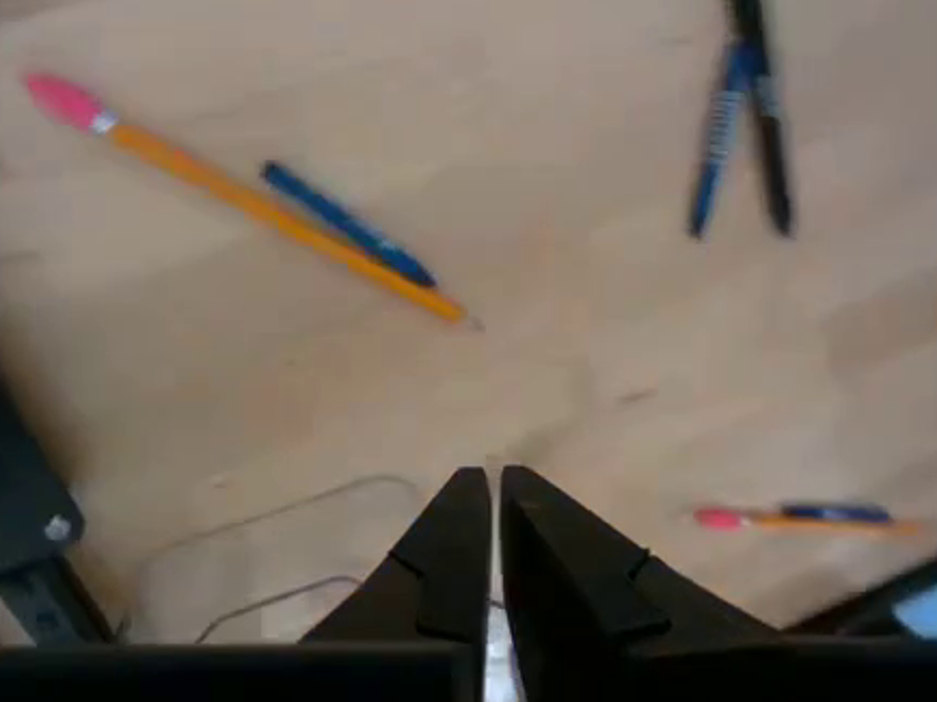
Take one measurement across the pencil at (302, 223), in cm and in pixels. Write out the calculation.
Physical size ≈ 18.7 cm
Edges: (24, 81), (458, 304)
Size in the image = √((458 − 24)² + (304 − 81)²) = 488 px
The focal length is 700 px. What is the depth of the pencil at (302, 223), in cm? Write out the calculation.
Depth = focal length × physical size ÷ size in the image = 700 × 18.7 ÷ 488 = 26.8 cm
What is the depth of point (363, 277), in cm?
30.5
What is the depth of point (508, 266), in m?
0.32
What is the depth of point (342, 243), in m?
0.29
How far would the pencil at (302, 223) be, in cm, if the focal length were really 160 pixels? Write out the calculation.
Depth = focal length × physical size ÷ size in the image = 160 × 18.7 ÷ 488 = 6.1 cm
